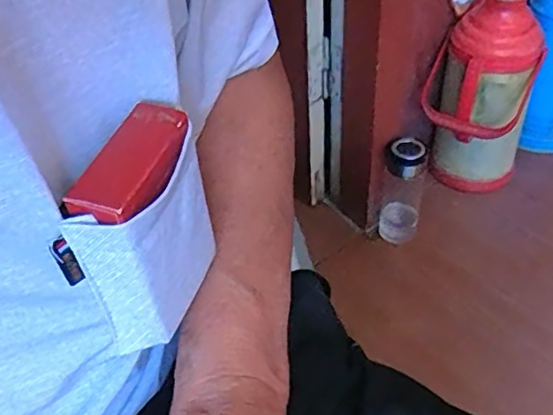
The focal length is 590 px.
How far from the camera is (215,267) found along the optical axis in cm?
29.2

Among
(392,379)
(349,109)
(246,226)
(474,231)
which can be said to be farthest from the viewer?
(474,231)

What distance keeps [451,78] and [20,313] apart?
0.901m

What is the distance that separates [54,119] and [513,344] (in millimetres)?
833

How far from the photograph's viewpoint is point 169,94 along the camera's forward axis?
0.241m

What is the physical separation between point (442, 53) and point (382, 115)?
19.6cm

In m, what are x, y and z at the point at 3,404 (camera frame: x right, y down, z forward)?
(-0.112, 0.081, 0.240)

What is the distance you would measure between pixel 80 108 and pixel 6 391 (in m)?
0.120

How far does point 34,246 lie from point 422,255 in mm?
879

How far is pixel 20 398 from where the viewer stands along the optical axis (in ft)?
0.798

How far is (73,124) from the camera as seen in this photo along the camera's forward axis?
22.7 cm

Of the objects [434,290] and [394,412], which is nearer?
[394,412]

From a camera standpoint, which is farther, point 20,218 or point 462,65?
point 462,65

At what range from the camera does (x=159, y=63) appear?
23.5cm

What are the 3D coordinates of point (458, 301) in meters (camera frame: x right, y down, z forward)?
(0.300, 0.155, 0.963)

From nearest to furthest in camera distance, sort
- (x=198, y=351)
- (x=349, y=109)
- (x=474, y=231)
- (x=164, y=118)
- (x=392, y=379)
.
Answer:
1. (x=164, y=118)
2. (x=198, y=351)
3. (x=392, y=379)
4. (x=349, y=109)
5. (x=474, y=231)

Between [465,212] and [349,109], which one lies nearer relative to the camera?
[349,109]

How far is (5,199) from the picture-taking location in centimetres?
19.5

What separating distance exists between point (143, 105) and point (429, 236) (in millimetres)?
911

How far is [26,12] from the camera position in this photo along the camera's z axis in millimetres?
202

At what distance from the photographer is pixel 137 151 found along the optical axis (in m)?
0.218

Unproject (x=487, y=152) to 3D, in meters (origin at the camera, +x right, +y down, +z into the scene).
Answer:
(0.386, -0.101, 1.073)

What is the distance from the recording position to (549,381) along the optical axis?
84.1 cm
